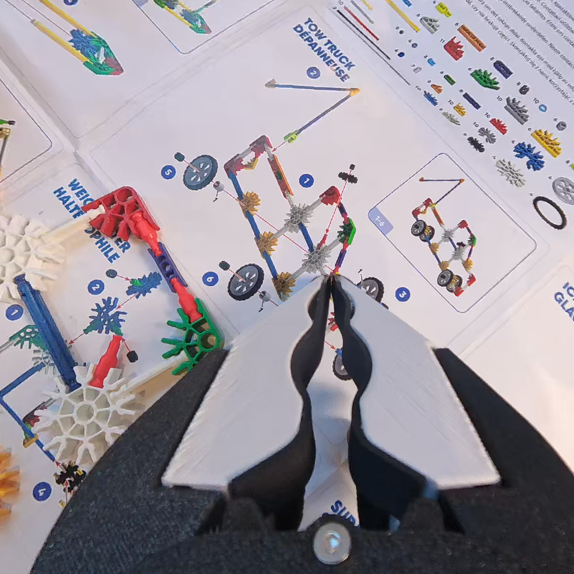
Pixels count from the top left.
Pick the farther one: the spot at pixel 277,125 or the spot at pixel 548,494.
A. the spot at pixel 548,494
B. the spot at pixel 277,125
B. the spot at pixel 277,125
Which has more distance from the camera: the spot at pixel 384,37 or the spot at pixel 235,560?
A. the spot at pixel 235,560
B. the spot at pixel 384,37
B. the spot at pixel 384,37
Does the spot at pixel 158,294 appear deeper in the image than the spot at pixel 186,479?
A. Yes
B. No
A. Yes
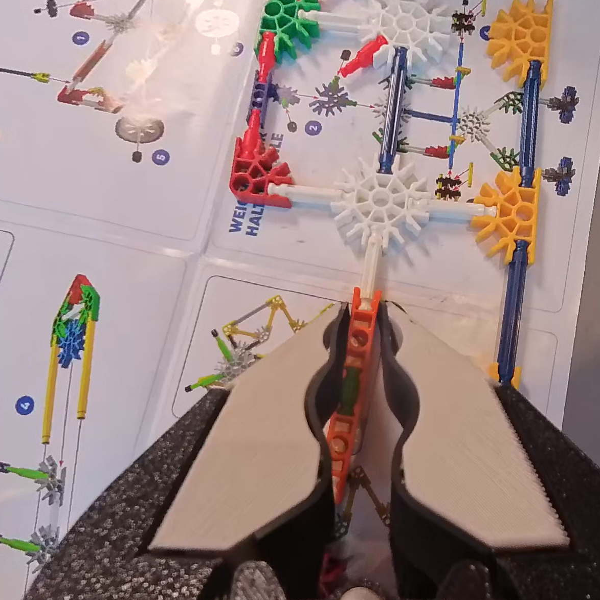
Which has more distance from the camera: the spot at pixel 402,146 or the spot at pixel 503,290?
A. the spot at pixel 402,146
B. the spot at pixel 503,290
A. the spot at pixel 402,146
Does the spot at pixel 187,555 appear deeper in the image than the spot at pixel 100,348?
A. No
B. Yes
A. No
